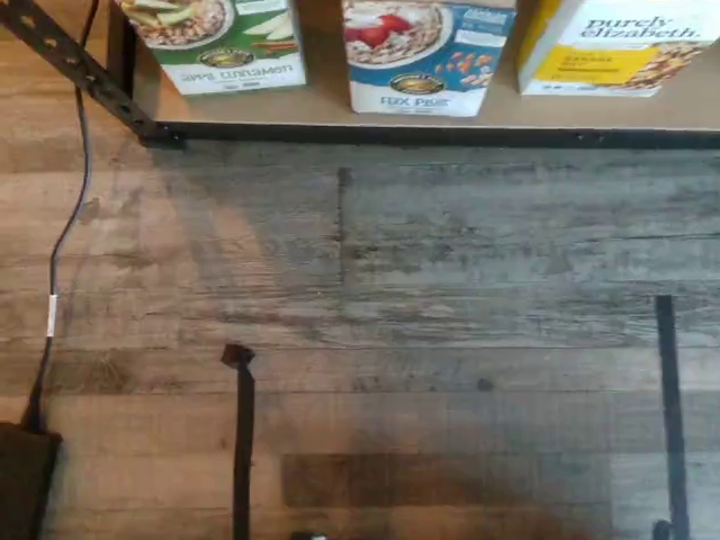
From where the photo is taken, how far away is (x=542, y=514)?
0.724 m

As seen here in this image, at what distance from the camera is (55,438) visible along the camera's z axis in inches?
29.12

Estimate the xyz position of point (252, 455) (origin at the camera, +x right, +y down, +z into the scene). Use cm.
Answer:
(-12.7, 18.7, 73.8)

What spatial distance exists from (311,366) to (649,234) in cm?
39.6

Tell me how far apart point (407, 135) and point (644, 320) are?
0.323 meters

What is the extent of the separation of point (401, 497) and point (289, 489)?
12.0cm

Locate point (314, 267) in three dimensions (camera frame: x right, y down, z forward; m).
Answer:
(-0.061, -0.017, 0.749)

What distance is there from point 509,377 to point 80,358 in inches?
18.50

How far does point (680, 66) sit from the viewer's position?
0.598 metres

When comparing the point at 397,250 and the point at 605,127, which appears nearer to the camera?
the point at 605,127

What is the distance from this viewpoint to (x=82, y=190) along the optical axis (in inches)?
30.02

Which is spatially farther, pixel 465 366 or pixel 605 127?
pixel 465 366

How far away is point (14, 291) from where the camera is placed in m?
0.758

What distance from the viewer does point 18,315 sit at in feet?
2.480

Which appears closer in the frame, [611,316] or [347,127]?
[347,127]

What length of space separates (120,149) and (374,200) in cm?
29.0

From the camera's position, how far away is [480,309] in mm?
741

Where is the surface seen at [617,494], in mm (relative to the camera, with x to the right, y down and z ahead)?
(262, 224, 724)

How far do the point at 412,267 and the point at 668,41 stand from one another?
32.8 centimetres

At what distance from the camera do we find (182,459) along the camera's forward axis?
0.740m

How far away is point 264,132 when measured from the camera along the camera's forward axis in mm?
714
